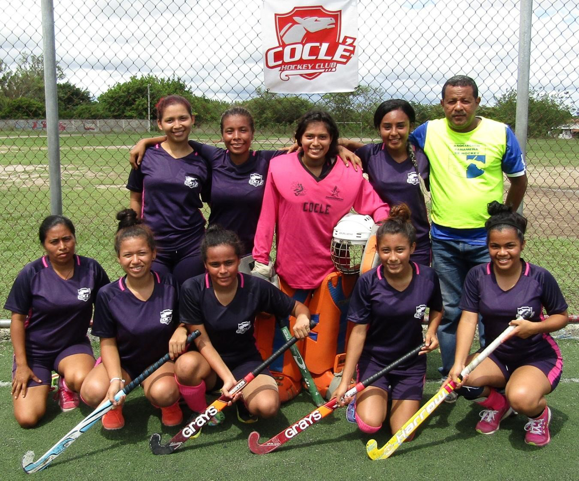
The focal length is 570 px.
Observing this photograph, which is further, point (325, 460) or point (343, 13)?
point (343, 13)

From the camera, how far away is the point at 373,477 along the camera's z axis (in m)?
2.65

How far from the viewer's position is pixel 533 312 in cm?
299

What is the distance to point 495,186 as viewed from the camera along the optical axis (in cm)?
334

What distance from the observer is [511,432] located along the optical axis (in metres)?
3.05

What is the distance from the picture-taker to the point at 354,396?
3.14 m

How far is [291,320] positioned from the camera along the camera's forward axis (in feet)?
11.6

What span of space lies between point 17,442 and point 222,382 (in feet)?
3.71

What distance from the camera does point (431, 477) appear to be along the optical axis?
8.69 feet

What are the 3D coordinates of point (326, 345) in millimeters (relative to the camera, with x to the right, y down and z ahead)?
(228, 648, 3502)

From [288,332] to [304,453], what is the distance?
2.26 ft

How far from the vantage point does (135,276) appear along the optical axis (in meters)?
3.16

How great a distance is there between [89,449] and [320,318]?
1.46 m

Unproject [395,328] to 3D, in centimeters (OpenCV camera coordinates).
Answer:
(59, 49, 314)

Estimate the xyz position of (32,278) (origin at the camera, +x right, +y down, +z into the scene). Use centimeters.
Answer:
(-149, 22, 329)

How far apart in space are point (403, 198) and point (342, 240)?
0.48 meters

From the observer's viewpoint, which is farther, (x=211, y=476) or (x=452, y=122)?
(x=452, y=122)

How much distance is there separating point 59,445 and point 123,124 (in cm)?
633

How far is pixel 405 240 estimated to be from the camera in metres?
2.98

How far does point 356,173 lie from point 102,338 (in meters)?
1.74

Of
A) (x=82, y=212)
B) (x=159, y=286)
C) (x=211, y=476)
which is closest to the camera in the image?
(x=211, y=476)

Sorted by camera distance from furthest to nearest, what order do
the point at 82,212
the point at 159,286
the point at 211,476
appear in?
the point at 82,212 → the point at 159,286 → the point at 211,476

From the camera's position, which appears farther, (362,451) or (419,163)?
(419,163)
